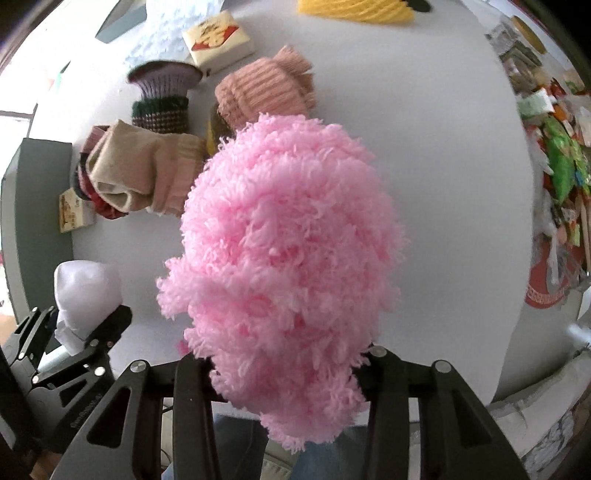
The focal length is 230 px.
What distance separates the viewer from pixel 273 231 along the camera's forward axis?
0.184 ft

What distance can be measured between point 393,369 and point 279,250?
0.167 feet

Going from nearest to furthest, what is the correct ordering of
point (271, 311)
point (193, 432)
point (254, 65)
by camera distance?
point (193, 432)
point (271, 311)
point (254, 65)

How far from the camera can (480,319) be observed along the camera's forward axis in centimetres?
10.6

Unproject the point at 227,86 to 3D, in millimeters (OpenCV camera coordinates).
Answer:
(-32, -85, 91)

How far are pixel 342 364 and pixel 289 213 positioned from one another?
0.05 meters

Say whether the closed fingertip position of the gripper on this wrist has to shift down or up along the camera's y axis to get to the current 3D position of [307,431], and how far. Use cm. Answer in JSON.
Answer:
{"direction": "down", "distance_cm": 2.5}

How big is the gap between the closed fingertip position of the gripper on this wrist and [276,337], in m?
0.07

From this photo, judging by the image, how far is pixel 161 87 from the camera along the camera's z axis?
0.10m

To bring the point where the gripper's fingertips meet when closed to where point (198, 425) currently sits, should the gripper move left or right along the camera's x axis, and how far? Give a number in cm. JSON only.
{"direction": "left", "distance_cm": 2.3}

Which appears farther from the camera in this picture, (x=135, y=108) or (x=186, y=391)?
(x=135, y=108)

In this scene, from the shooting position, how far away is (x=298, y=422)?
0.06 m

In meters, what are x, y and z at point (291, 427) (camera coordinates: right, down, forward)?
(0.001, 0.060, 0.060)

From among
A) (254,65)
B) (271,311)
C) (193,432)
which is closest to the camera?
(193,432)

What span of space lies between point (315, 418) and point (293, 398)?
0.038 ft

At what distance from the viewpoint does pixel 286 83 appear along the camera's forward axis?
8.8 centimetres

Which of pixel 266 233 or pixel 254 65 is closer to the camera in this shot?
pixel 266 233

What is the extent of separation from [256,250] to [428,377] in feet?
0.23

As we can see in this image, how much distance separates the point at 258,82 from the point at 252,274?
0.312ft

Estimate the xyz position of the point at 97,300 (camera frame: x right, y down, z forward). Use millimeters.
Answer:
(-125, 32, 106)

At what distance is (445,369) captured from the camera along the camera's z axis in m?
0.06

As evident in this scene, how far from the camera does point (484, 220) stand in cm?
9.8

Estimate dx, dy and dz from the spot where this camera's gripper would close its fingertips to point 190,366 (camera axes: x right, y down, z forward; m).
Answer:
(-0.032, 0.000, -0.069)

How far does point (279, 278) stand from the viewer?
56mm

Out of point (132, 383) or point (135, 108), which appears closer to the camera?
point (132, 383)

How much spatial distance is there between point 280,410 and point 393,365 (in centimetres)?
3.9

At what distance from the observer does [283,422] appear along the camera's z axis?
6.1 centimetres
